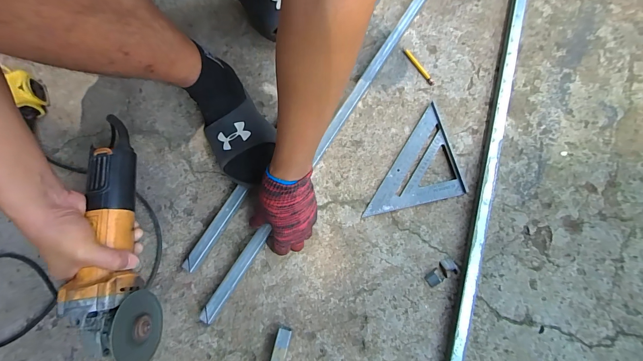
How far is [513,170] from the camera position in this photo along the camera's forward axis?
522 millimetres

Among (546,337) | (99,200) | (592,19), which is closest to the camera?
(99,200)

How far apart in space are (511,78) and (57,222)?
70.6 centimetres

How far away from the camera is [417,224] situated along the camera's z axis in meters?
0.50

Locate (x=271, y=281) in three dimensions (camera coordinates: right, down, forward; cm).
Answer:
(-8.1, 16.5, 48.9)

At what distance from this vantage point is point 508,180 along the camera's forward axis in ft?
1.70

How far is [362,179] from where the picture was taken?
1.744 ft

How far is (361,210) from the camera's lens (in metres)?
0.52

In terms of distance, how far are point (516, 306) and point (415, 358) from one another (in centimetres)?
17.5

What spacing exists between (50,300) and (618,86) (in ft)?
3.48

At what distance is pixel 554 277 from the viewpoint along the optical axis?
470mm

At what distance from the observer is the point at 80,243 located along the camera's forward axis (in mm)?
336

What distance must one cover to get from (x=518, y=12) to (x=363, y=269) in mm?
577

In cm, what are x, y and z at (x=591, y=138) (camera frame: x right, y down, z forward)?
(48.1, -7.6, 53.4)

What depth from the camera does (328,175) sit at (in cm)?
53.7

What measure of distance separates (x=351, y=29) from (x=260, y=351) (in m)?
0.46

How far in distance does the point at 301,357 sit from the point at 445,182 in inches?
14.39

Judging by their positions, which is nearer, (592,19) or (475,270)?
(475,270)

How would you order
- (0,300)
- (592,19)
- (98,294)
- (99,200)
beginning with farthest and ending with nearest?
(592,19) > (0,300) > (99,200) > (98,294)

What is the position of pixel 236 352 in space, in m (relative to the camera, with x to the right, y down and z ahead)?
(-0.131, 0.264, 0.459)

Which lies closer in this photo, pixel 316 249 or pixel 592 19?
pixel 316 249

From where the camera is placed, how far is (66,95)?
1.984ft
